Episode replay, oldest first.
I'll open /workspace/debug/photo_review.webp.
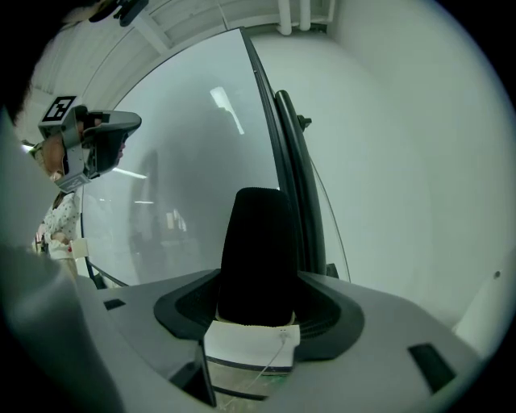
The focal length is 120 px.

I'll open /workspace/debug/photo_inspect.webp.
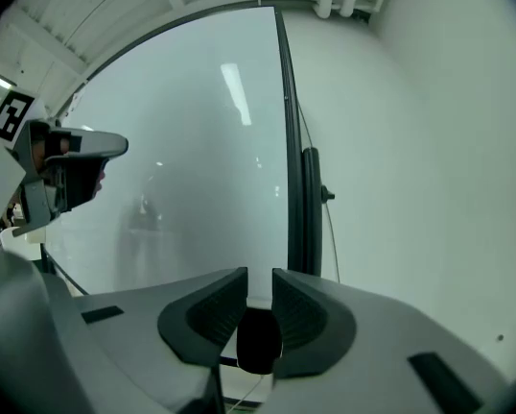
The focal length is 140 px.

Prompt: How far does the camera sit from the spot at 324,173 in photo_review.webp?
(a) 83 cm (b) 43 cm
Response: (b)

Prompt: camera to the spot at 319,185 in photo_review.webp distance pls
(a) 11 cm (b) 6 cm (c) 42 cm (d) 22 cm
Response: (c)

